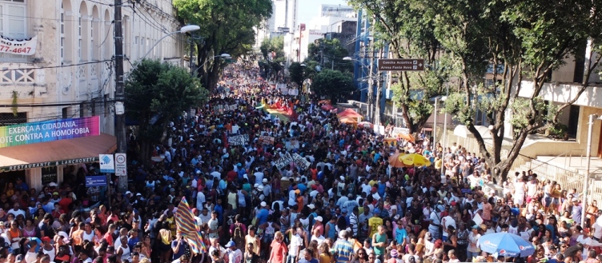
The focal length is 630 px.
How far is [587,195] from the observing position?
18900 mm

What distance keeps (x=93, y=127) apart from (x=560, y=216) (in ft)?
40.2

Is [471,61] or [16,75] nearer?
[16,75]

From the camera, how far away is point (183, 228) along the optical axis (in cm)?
1129

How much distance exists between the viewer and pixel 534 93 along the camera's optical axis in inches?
799

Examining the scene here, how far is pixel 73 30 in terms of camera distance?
59.7 ft

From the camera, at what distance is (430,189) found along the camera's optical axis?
1722cm

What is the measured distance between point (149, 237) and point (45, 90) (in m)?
6.76

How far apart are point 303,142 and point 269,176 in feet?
28.9

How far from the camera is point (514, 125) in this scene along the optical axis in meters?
23.7

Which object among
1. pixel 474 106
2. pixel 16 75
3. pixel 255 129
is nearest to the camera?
pixel 16 75

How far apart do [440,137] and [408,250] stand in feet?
76.0

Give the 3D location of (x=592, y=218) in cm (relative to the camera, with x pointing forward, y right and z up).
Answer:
(1517, 697, -209)

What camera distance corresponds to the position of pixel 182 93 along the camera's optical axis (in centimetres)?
2039

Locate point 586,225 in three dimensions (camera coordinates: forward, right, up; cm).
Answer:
(1489, 669, -222)

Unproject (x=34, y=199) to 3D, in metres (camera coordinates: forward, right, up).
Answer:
(14.09, -5.94, -1.51)

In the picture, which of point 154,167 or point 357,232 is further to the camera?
point 154,167

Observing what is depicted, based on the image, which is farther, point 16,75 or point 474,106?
point 474,106

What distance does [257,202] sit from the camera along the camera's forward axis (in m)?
15.5

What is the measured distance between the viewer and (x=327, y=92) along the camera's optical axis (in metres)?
61.2

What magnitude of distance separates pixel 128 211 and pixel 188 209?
1987mm

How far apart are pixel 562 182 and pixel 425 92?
39.7 feet

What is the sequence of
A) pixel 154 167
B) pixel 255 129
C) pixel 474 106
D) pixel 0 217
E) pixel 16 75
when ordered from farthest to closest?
pixel 255 129 > pixel 474 106 > pixel 154 167 > pixel 16 75 > pixel 0 217
